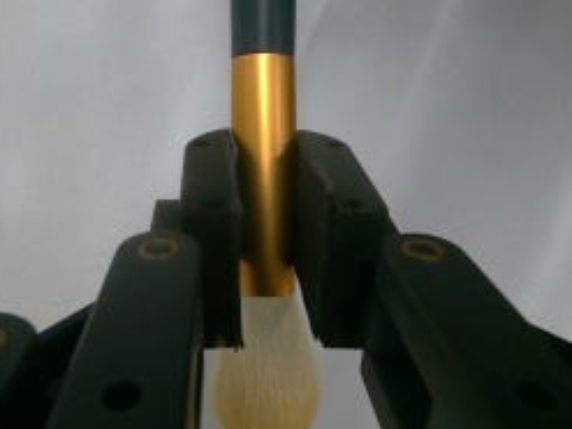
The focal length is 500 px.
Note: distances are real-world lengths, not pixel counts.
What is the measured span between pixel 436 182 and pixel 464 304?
0.125 m

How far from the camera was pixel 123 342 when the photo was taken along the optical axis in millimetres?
59

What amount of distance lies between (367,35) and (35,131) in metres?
0.119

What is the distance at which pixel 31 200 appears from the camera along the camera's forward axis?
6.10 inches

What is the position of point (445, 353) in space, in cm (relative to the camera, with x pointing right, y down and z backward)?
(1.9, 1.7, -6.3)

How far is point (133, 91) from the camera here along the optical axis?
164 millimetres

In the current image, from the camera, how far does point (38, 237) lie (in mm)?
155

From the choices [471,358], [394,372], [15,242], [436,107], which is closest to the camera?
[471,358]

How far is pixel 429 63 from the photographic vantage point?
0.190 m

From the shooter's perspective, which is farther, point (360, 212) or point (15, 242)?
point (15, 242)

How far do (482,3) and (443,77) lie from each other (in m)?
0.033

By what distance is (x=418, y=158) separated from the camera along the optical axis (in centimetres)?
18.8

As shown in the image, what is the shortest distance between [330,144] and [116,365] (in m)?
0.068

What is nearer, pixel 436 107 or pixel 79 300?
pixel 79 300

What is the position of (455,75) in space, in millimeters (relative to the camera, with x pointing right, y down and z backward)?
(62, -51, -193)

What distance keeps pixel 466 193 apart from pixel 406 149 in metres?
0.028

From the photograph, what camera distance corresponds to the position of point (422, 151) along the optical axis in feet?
0.619

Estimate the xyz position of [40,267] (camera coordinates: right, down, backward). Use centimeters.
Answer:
(-7.9, 1.7, -15.5)

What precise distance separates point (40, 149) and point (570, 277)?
0.198 m

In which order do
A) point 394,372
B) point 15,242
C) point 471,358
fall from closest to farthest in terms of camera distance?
point 471,358 → point 394,372 → point 15,242

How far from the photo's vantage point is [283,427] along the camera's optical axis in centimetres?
9.3

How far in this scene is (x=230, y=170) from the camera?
0.097 meters

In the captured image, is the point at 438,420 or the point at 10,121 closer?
the point at 438,420
